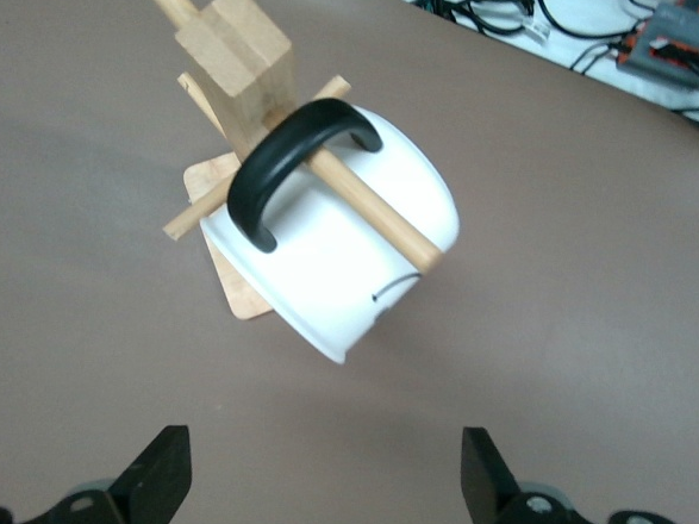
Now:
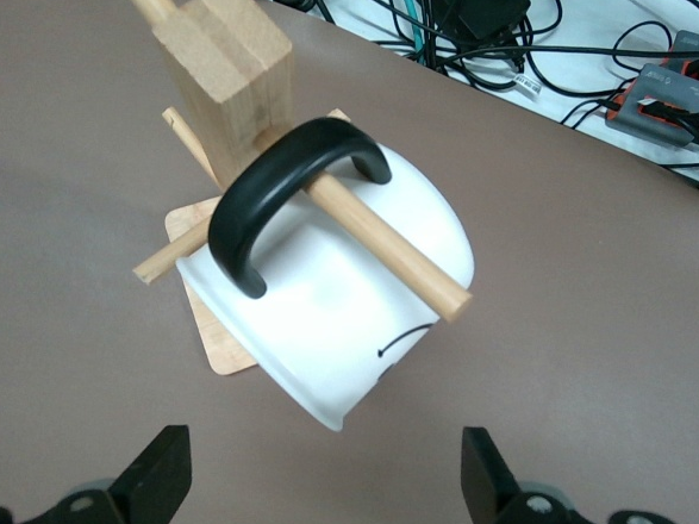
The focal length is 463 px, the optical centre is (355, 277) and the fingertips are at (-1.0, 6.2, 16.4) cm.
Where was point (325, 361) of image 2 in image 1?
[327, 304]
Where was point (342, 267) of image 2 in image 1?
[340, 225]
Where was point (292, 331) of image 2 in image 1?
[299, 280]
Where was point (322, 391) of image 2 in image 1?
[326, 330]
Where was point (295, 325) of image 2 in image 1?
[302, 275]
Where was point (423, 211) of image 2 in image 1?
[409, 175]
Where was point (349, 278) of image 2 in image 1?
[346, 234]
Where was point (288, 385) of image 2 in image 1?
[295, 324]
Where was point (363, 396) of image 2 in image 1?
[363, 333]
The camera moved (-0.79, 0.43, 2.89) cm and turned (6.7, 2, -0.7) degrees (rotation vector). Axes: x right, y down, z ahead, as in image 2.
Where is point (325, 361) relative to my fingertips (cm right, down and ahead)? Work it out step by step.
In image 1: (327, 304)
Lens distortion: small, but the parallax is too slight for a reliable depth
Depth by eye ≈ 15.8 cm
Right of the camera = (x − centre x) × depth / focal length = (325 − 355) × 15.8 / 463 = -1.0 cm
Down from the camera = (y − centre y) × depth / focal length = (361 − 277) × 15.8 / 463 = 2.9 cm
Offset = (right, down, depth) − fingertips = (-1.0, 2.9, 15.8) − (-1.0, 6.2, 16.4) = (0.0, -3.3, -0.6) cm
Between the fingers? no
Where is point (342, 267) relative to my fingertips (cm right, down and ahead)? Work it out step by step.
In image 1: (340, 225)
Lens distortion: small
Without the rotation = (340, 225) rotated by (-6.7, -2, 0.7) degrees = (324, 279)
Parallax in x = 324 − 342 = -18 px
Pixels from centre = 324 − 355 = -31 px
Depth = (focal length × move right − pixels from centre × move ahead) / parallax = (463 × (-0.79) − (-31) × 2.89) / (-18) = (-365.77 − (-89.59)) / (-18) = -276.18 / (-18) = 15.3 cm
Right of the camera = (x − centre x) × depth / focal length = (342 − 355) × 15.3 / 463 = -0.4 cm
Down from the camera = (y − centre y) × depth / focal length = (267 − 277) × 15.3 / 463 = -0.3 cm
Offset = (right, down, depth) − fingertips = (-0.4, -0.3, 15.3) − (-1.0, 6.2, 16.4) = (0.6, -6.5, -1.1) cm
Between the fingers? no
